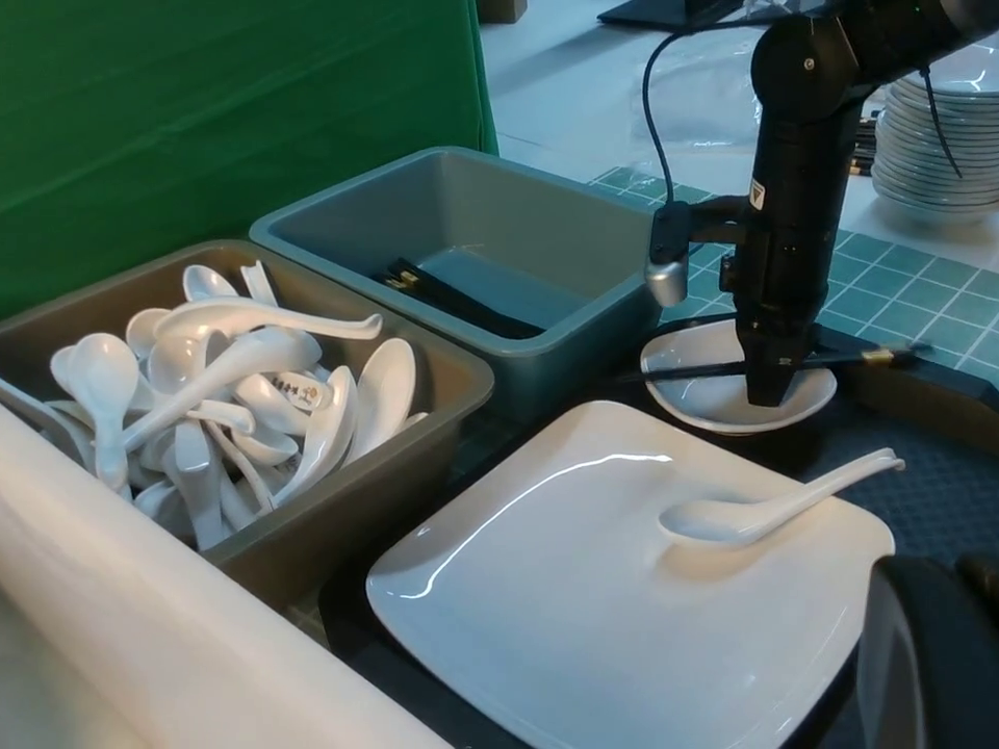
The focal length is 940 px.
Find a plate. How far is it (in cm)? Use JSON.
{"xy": [643, 643], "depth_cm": 50.8}
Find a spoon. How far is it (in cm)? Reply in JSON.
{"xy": [703, 521], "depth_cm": 56.4}
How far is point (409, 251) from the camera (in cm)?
86.0
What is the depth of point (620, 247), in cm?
77.7
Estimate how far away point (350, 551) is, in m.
0.550
